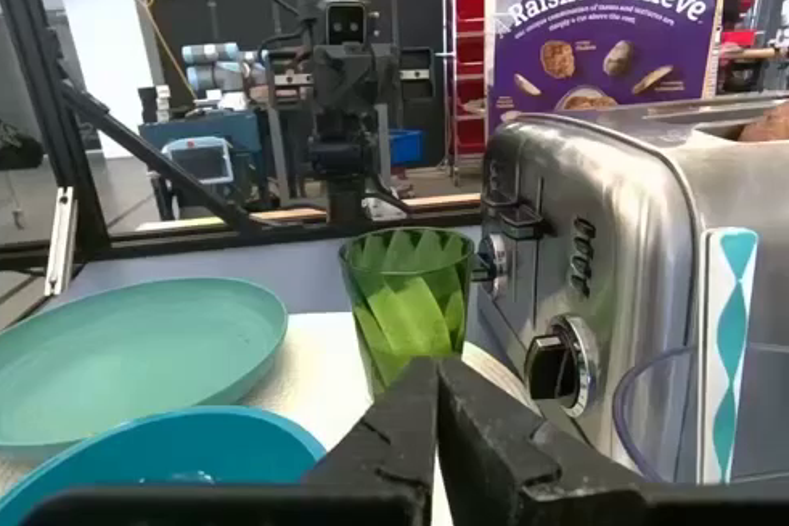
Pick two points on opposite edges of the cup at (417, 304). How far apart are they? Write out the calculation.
Actual span ≈ 7.4 cm
Endpoints: (354, 319), (469, 292)
Apparent span = √((469 - 354)² + (319 - 292)²) = 118 px
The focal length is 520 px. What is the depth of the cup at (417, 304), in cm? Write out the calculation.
Distance from the camera = focal length × actual span / apparent span = 520 × 7.4 / 118 = 32.6 cm
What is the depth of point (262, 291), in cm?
47.5
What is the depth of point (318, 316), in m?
0.505
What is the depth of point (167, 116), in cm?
277.4
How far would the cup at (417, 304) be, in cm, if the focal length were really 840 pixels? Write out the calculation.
Distance from the camera = focal length × actual span / apparent span = 840 × 7.4 / 118 = 52.7 cm
